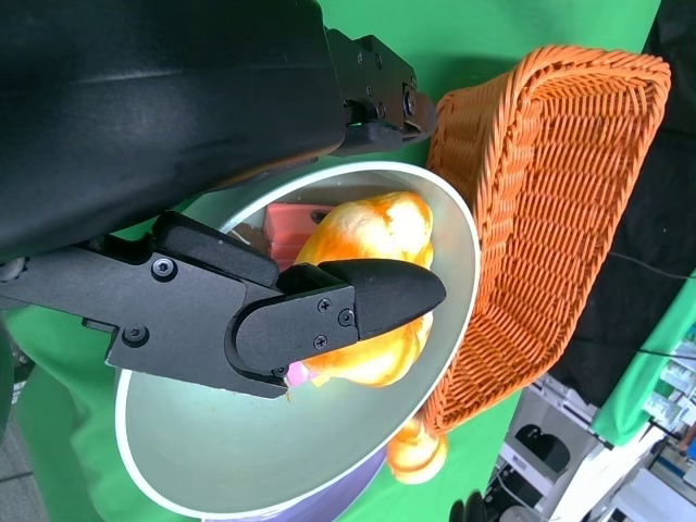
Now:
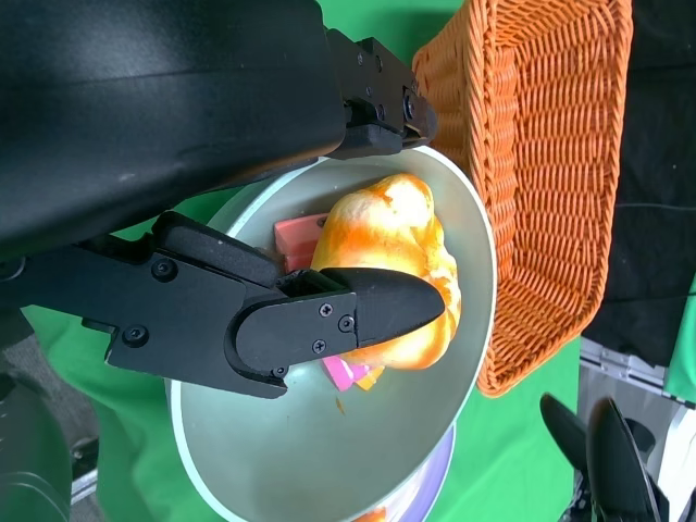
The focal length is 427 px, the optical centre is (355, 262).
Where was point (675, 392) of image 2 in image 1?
[599, 431]
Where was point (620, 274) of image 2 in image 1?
[584, 314]
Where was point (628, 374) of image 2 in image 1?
[563, 404]
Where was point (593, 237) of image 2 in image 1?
[569, 298]
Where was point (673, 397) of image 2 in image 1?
[596, 435]
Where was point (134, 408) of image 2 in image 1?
[86, 385]
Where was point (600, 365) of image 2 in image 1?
[541, 390]
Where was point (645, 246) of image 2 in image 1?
[615, 295]
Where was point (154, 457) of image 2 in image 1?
[98, 430]
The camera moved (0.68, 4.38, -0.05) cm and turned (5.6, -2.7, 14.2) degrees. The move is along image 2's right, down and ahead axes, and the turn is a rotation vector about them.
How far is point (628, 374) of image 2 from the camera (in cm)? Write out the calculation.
In image 1: (563, 404)
Lens distortion: small
Corrected for the turn = (563, 404) rotated by (-5.6, 2.7, -14.2) degrees = (632, 394)
Parallax in y = 394 - 374 = 20 px
Pixels from centre = 394 - 262 = 132 px
Depth = (focal length * move down - pixels from centre * move ahead) / parallax = (427 * 4.38 - 132 * (-0.05)) / 20 = (1870.26 - (-6.6)) / 20 = 1876.86 / 20 = 93.8 cm
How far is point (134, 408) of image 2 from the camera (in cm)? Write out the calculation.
In image 1: (86, 385)
Lens distortion: small
Corrected for the turn = (86, 385) rotated by (-5.6, 2.7, -14.2) degrees = (147, 489)
Parallax in y = 489 - 408 = 81 px
Pixels from centre = 489 - 262 = 227 px
Depth = (focal length * move down - pixels from centre * move ahead) / parallax = (427 * 4.38 - 227 * (-0.05)) / 81 = (1870.26 - (-11.35)) / 81 = 1881.61 / 81 = 23.2 cm
